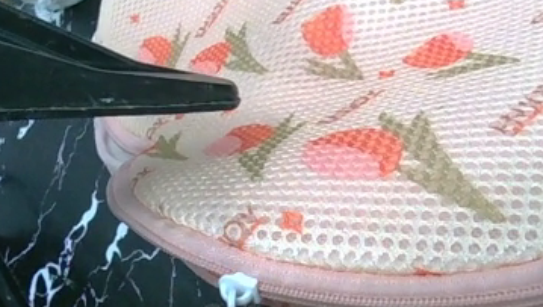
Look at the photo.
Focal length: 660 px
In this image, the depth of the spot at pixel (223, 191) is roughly 15.5 cm.
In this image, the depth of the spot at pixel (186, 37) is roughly 24.5 cm.
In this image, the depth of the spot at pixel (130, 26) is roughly 26.3 cm.
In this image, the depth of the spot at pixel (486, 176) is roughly 13.7 cm.
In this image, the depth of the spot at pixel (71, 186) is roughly 41.5 cm.
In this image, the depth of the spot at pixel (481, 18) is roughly 18.5 cm.
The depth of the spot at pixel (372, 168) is 14.6 cm.
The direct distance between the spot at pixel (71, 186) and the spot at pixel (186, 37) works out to 20.5 cm.
